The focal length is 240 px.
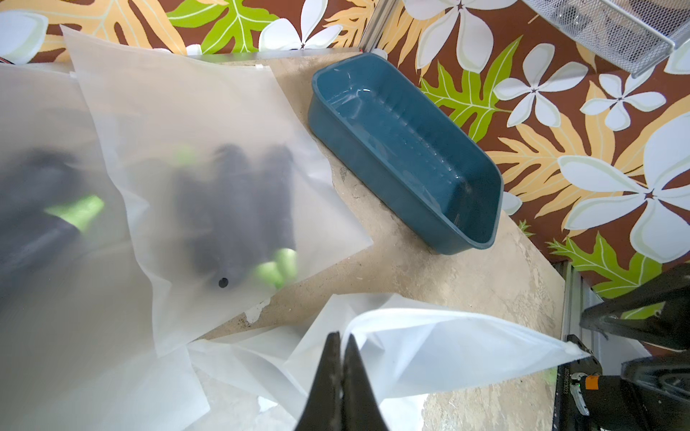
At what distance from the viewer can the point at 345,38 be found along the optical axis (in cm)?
62.1

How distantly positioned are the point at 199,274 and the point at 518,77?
65.3 centimetres

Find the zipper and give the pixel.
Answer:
[503,324]

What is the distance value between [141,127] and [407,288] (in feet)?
1.19

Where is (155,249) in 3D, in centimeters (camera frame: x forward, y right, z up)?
(20.2, -15.7, -3.0)

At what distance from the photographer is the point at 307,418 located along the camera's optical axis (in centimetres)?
5.9

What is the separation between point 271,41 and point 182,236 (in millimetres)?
427

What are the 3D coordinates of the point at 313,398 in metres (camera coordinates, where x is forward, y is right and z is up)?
(0.064, -0.008, -0.047)

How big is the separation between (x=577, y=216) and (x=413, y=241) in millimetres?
436

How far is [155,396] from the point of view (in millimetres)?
184

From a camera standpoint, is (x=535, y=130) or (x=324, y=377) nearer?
(x=324, y=377)

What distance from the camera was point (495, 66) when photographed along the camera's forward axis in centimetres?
52.3

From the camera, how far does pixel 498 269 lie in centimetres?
45.0

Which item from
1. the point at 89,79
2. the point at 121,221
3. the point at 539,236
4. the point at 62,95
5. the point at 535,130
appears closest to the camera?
the point at 121,221

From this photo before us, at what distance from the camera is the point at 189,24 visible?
359 millimetres

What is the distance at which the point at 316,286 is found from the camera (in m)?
0.28

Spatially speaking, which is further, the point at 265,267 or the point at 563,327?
the point at 563,327

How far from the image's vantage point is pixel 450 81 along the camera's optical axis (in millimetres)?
594
